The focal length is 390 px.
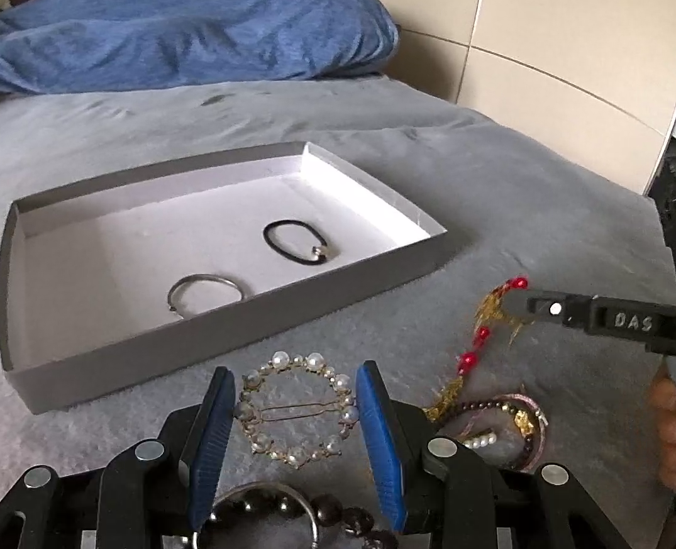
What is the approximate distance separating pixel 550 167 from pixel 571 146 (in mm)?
726

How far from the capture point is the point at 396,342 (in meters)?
0.232

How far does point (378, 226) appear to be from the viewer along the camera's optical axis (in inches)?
13.28

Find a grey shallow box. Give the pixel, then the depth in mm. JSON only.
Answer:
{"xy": [147, 363], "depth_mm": 168}

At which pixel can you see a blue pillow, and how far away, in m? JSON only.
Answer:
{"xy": [172, 29], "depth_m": 0.776}

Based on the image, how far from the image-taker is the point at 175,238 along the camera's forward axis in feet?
0.908

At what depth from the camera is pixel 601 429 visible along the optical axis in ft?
0.635

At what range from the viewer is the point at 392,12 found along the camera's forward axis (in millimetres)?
1650

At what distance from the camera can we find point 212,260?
26.4 centimetres

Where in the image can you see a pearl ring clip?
(296, 411)

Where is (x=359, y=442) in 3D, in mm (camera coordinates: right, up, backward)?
(12, -80, -174)

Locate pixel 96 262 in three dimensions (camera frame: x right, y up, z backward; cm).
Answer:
(-17.2, 0.9, -23.9)

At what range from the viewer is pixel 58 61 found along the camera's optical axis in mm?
646

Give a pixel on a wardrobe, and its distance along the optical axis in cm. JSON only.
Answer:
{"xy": [549, 23], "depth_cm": 103.4}

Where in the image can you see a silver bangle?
[205, 293]

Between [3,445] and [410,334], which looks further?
[410,334]

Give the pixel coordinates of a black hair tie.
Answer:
[296, 241]

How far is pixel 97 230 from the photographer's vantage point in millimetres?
268

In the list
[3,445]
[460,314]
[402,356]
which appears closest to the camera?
[3,445]

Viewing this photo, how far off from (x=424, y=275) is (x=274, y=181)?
0.176 metres

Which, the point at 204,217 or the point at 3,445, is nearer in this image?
the point at 3,445

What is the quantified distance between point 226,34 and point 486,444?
1.082m

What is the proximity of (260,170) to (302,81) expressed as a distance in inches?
26.57
